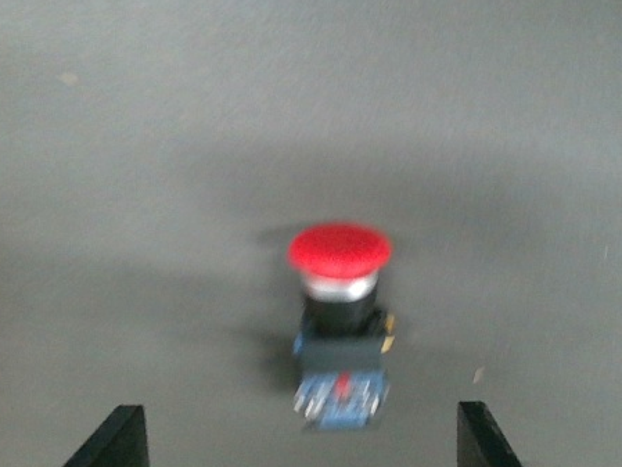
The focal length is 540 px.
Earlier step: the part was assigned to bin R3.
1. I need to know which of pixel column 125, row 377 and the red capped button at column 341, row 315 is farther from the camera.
Pixel column 125, row 377.
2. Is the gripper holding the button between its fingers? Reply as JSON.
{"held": false, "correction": "The button is on the surface beyond the open gripper fingers."}
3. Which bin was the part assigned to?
Bin R3
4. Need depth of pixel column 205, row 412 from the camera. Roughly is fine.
247 mm.
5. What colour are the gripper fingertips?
The gripper fingertips are black.
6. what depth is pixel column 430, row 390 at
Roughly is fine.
244 mm.
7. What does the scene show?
A push button switch with a rounded top rests on a plain grey surface, slightly blurred. Two dark gripper fingertips show at the bottom edge of the photo. Nothing else sizeable is in view.
